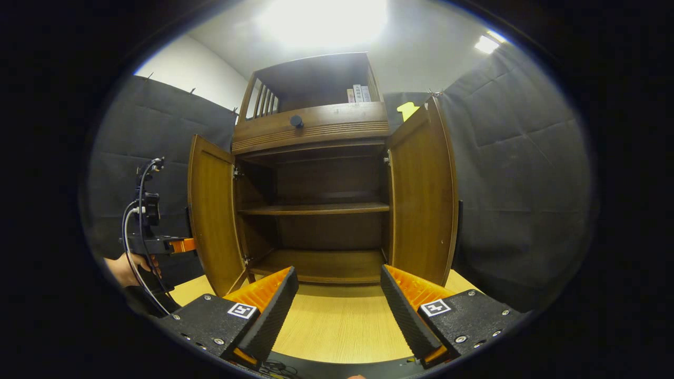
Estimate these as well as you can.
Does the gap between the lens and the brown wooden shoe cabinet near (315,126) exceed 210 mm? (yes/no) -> Yes
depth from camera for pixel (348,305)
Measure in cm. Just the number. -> 49.7
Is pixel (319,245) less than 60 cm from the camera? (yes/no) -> No
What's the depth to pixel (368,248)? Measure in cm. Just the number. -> 89.7
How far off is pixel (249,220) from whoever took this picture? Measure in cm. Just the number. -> 65.4
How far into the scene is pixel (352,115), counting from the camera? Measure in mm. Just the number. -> 494
